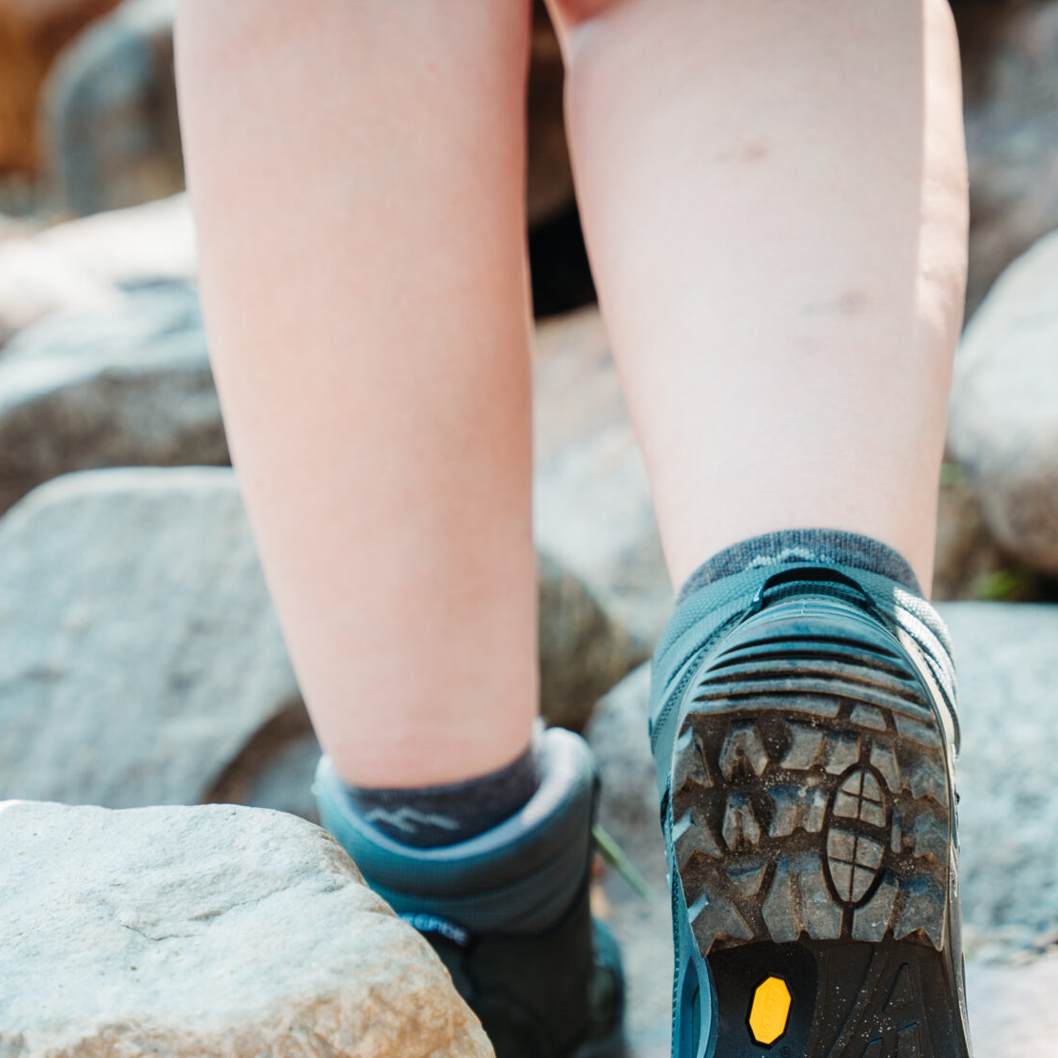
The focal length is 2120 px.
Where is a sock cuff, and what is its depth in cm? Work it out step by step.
Location: (803, 555)
Opposite edges: (691, 570), (905, 558)
Size in pixels = √((905 - 691)² + (570 - 558)²) = 214 px
Actual size ≈ 6.9 cm
Depth = focal length × actual size / size in pixels = 2120 × 6.9 / 214 = 68.4 cm
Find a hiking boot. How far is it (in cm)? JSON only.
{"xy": [816, 1032], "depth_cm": 65.8}
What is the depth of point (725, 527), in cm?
69.1
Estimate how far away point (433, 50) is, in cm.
74.2
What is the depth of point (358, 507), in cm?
77.5
